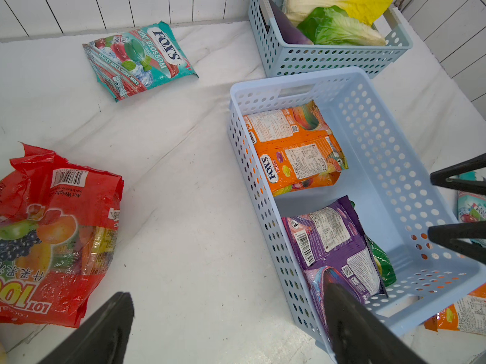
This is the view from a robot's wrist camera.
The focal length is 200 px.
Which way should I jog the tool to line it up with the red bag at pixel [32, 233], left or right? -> left
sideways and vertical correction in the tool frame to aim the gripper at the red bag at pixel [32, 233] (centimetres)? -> 18.7 to the left and 4.8 down
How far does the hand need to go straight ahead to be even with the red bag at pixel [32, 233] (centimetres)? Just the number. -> 10.1
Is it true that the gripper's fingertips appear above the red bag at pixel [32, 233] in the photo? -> no
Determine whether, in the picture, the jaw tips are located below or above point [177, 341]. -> above
